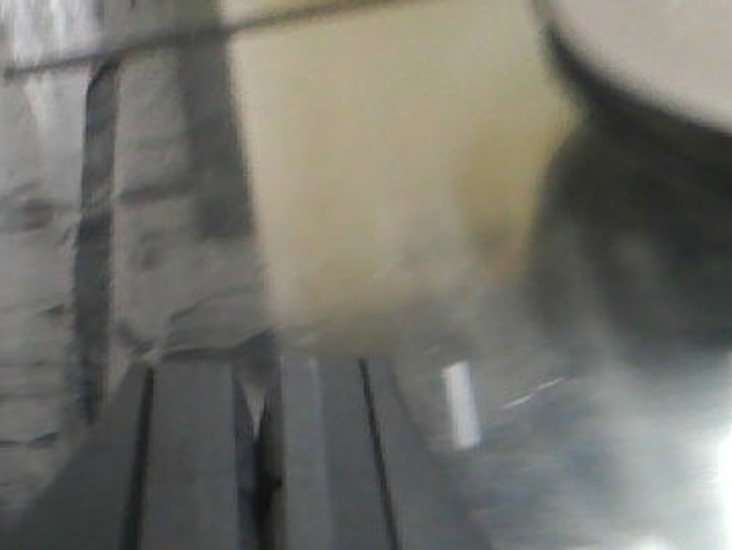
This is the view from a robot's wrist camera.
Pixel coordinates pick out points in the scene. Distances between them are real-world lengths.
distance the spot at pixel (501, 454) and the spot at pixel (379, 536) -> About 22.6 centimeters apart.
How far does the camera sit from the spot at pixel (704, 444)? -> Roughly 30.6 centimeters from the viewpoint.
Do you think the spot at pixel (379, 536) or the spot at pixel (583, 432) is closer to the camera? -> The spot at pixel (379, 536) is closer to the camera.
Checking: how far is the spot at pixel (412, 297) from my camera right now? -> Close to 35.6 centimeters.
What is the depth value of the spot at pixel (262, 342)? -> The depth is 34.7 centimeters.
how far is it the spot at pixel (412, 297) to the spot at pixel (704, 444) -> Roughly 10.2 centimeters.
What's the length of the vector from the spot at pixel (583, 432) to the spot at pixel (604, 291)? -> About 5.9 centimeters.
